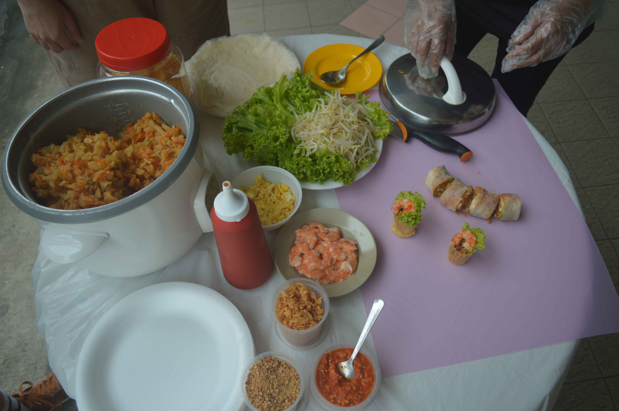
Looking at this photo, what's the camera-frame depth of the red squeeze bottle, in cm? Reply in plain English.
The distance between the lens and the red squeeze bottle is 66.3 centimetres.
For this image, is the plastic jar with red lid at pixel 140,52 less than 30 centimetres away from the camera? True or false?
False.
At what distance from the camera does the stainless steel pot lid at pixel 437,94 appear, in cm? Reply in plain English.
The camera sees the stainless steel pot lid at pixel 437,94 at a depth of 97.9 centimetres.
